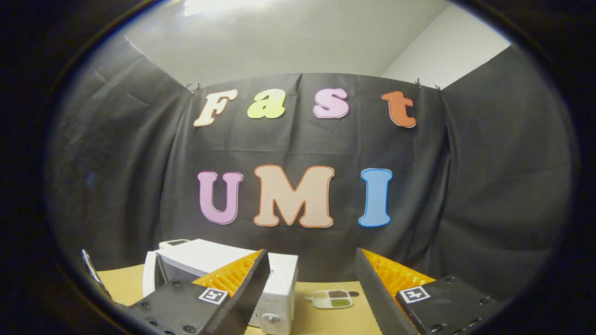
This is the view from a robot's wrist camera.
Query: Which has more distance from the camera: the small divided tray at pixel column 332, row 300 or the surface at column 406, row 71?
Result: The surface at column 406, row 71.
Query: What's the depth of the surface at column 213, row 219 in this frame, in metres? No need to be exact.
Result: 0.77 m.
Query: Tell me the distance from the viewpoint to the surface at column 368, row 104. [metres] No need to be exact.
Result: 0.82 m.
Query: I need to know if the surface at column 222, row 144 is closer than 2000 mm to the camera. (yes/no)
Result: Yes.
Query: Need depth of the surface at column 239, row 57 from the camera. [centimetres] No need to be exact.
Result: 157 cm.
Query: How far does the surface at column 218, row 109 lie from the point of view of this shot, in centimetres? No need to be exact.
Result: 91 cm.
